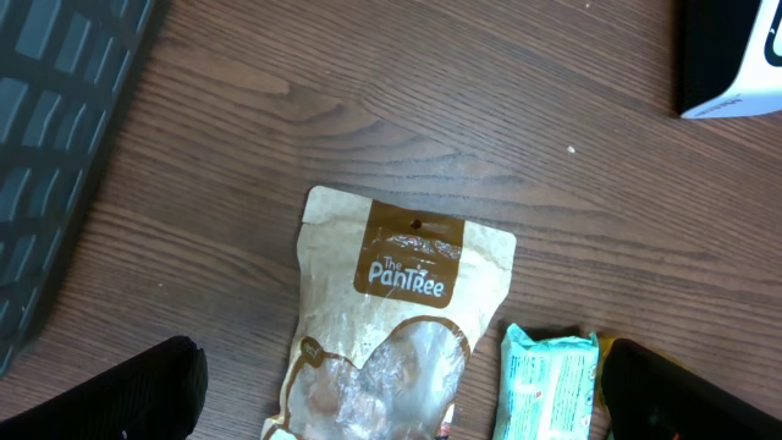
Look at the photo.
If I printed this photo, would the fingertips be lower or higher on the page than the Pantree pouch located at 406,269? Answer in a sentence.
The fingertips are lower in the photo.
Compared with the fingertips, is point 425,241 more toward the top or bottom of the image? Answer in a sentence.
Point 425,241 is closer to the top edge than the fingertips.
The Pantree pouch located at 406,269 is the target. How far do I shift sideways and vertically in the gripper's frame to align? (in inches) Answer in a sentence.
The gripper should go 0.4in to the right and 3.0in down.
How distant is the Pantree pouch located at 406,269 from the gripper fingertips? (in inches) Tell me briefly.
6.9in.
